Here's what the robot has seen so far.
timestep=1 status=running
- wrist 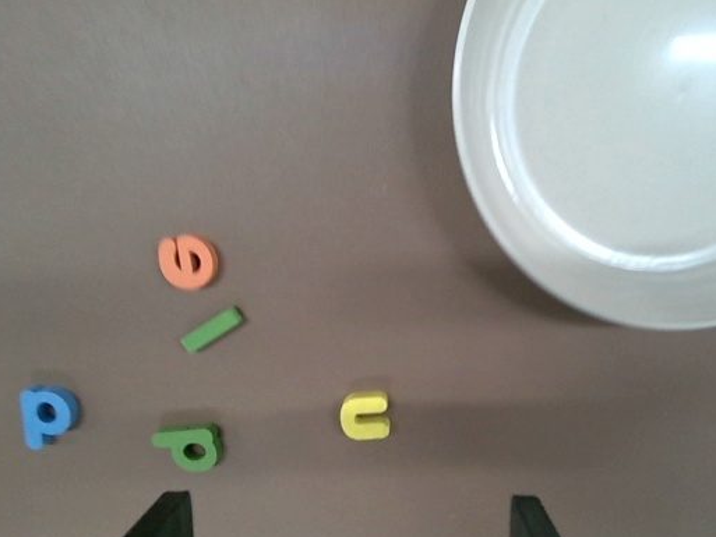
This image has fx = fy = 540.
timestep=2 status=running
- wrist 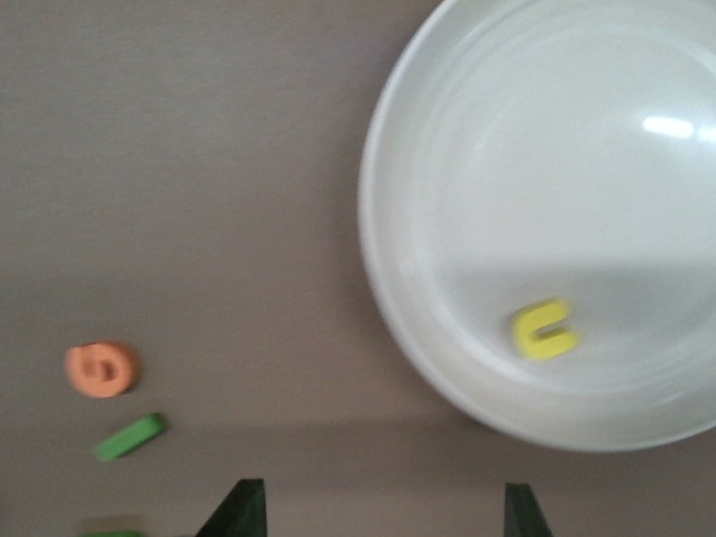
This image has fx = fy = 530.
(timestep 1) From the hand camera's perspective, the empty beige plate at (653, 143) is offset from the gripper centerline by 4.9 in up.
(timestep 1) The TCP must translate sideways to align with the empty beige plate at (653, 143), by 5.0 in to the right.
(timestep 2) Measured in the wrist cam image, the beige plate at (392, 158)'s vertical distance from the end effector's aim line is 4.4 in up.
